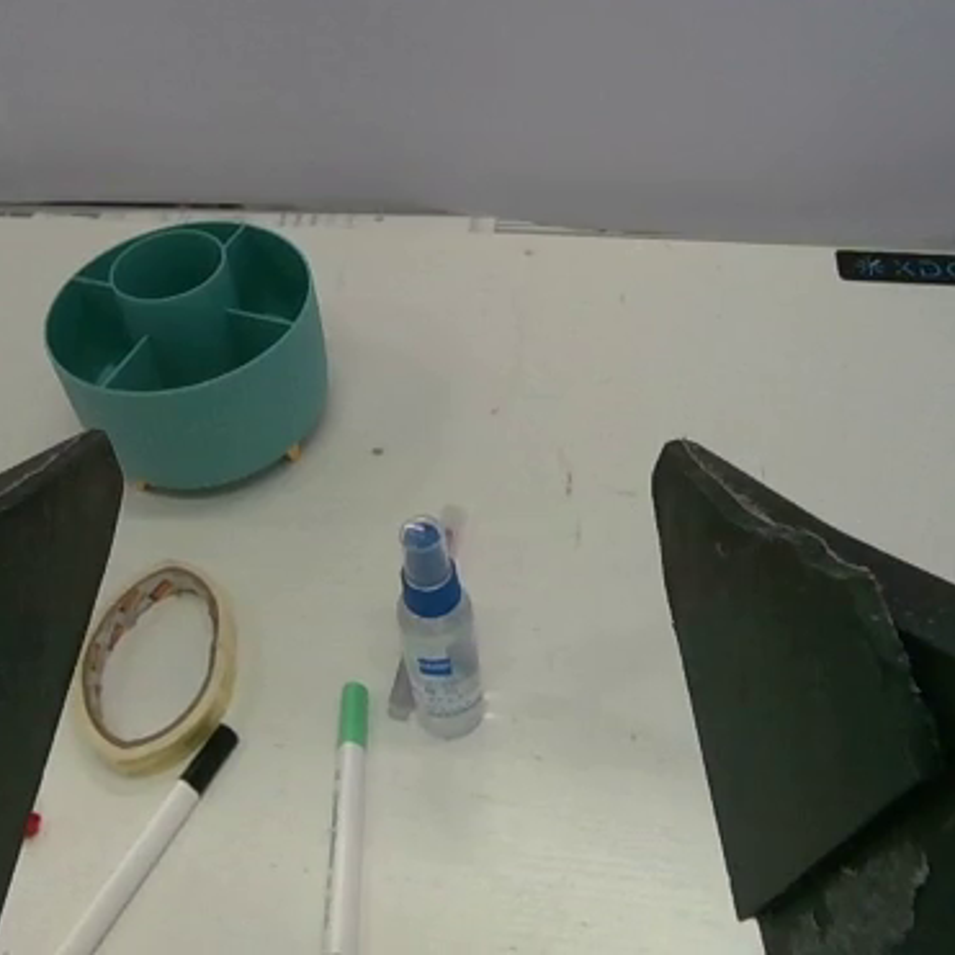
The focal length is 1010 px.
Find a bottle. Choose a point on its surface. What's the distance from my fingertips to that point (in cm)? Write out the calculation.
Where the fingertips would meet: at (382, 464), depth: about 14.9 cm
Bottle: at (433, 608), depth: about 39.5 cm
Ahead = object depth - fingertip depth = 39.5 - 14.9 = 24.6 cm
Right of the fingertips: about 0.9 cm
Down from the fingertips: about 8.4 cm
Total distance = sqrt(ahead^2 + right^2 + down^2) = sqrt(24.6^2 + 0.9^2 + 8.4^2) = 26.0 cm
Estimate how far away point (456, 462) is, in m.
0.577
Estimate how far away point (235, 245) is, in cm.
59.7
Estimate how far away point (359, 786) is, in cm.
43.6
